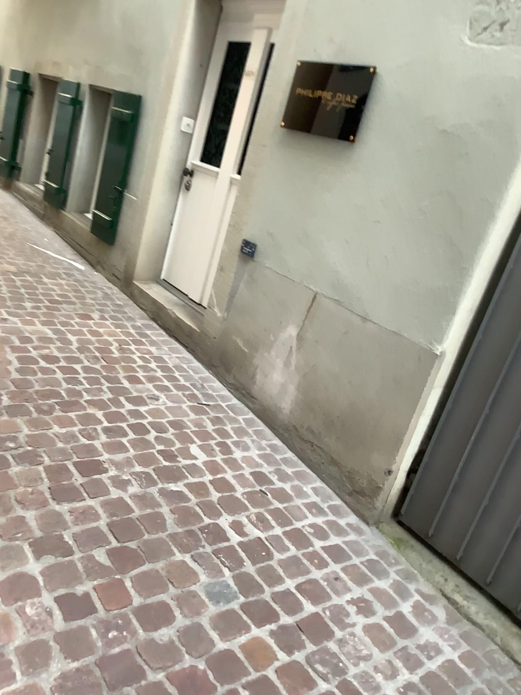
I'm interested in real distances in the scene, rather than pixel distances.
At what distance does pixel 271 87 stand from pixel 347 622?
2415 millimetres

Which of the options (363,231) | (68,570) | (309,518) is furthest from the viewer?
(363,231)

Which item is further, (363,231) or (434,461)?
(363,231)

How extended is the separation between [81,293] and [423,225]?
2.42m

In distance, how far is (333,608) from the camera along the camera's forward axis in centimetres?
182

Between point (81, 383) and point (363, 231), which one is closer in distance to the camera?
point (363, 231)

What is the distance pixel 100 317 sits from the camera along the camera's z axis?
3494 millimetres

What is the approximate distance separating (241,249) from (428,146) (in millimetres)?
1153

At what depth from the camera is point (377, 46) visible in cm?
239

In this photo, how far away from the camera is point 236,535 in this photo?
78.9 inches

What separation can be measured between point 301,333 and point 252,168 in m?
0.90

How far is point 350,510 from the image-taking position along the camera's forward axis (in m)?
2.37

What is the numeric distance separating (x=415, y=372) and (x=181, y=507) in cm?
100

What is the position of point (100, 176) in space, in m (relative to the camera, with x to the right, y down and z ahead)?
(-1.14, -1.17, 4.13)

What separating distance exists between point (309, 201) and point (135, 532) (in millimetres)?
1628

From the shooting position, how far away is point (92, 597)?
61.6 inches

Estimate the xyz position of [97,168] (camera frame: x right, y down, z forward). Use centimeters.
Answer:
(-117, -123, 414)

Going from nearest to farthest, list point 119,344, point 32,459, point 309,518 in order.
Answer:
point 32,459 → point 309,518 → point 119,344

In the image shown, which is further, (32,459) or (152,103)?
(152,103)

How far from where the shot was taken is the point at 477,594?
2.05 metres

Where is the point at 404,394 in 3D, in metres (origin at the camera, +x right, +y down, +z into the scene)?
(0.56, 0.21, 2.22)

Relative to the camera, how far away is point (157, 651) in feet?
4.83

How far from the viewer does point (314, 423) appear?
2.58m
